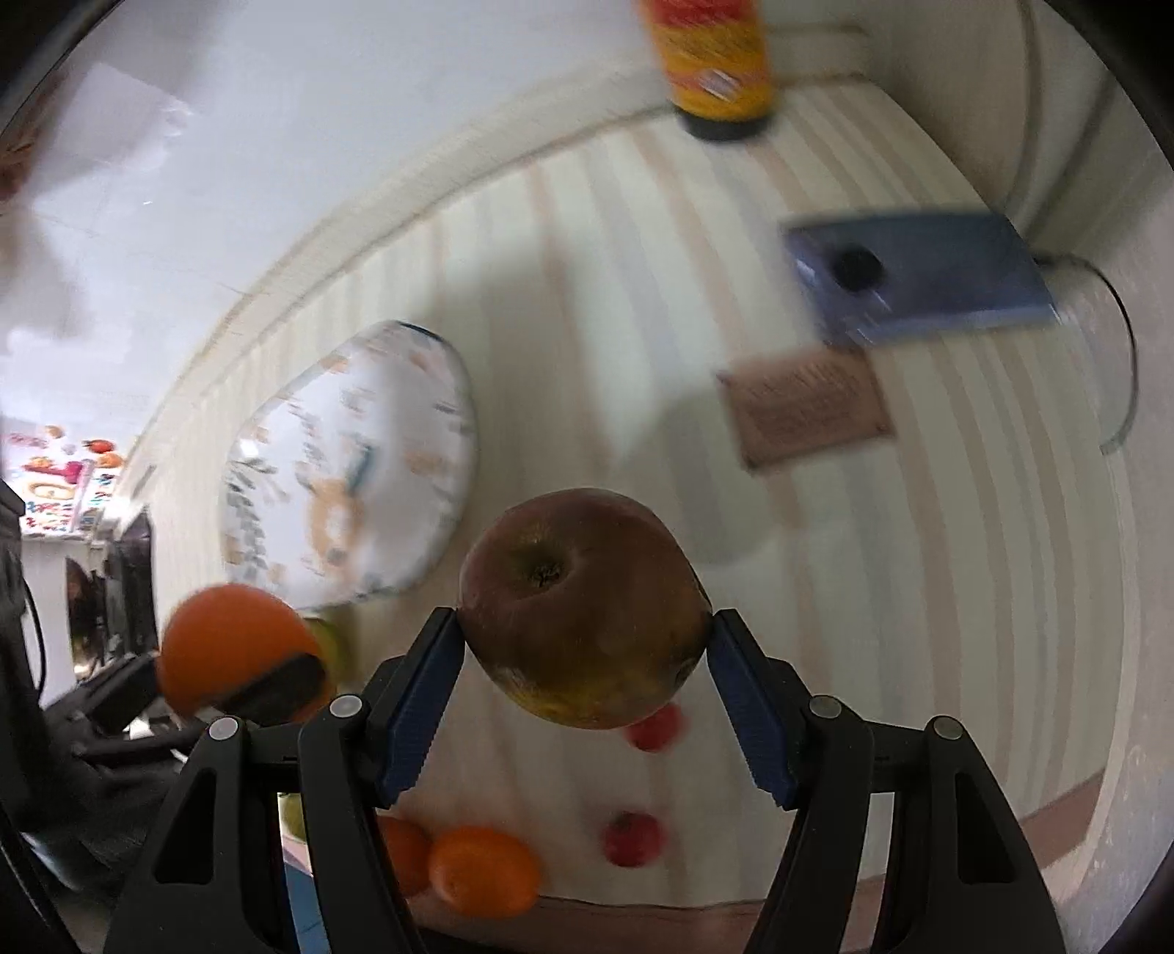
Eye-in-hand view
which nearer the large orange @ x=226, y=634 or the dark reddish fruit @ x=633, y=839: the large orange
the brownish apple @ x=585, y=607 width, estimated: 0.053 m
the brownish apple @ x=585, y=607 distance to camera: 0.091 m
